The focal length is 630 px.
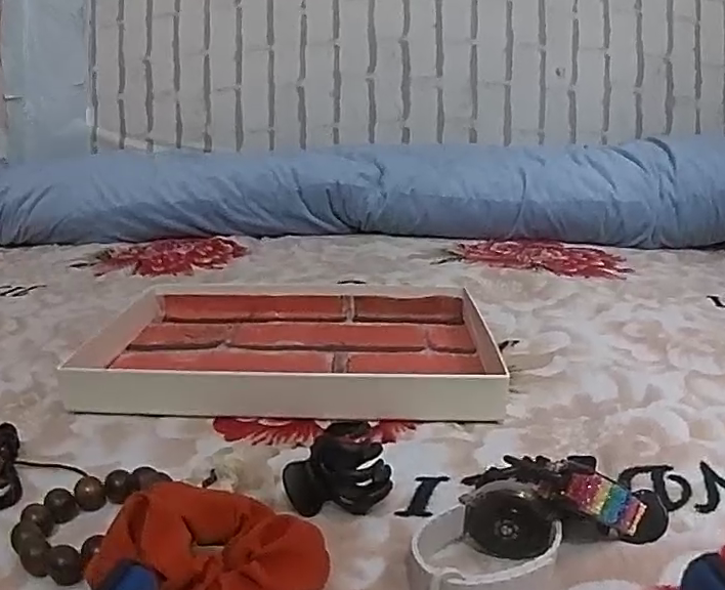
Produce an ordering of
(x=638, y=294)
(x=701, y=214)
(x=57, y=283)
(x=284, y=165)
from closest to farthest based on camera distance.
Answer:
(x=638, y=294) < (x=57, y=283) < (x=701, y=214) < (x=284, y=165)

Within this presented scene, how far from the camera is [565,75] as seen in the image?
140.7cm

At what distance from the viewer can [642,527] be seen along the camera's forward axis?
27.7 centimetres

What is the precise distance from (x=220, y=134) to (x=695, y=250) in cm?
112.4

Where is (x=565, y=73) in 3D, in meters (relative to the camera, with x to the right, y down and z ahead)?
(0.476, -0.547, 1.406)

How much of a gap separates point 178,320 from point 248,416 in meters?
0.24

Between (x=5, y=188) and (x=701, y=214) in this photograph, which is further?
(x=5, y=188)

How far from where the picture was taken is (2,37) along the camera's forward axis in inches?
55.33

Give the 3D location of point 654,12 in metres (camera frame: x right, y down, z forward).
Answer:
(0.697, -0.722, 1.333)

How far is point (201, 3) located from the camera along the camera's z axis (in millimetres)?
1447

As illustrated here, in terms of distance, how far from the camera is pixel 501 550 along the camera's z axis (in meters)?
0.28

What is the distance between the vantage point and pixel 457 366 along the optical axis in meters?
0.53

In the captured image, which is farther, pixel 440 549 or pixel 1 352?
pixel 1 352

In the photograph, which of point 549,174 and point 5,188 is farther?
point 5,188

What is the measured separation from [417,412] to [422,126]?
1163 millimetres

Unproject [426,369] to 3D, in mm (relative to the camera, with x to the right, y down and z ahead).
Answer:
(53, 61, 520)

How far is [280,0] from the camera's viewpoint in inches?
56.27

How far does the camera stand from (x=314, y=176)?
1117 millimetres

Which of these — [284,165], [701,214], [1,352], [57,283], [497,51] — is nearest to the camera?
[1,352]

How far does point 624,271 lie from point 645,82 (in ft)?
2.59

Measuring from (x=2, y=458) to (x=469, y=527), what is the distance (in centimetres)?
29.4

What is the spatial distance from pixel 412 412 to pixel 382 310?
0.768 ft

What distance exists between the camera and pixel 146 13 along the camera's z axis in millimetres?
1463
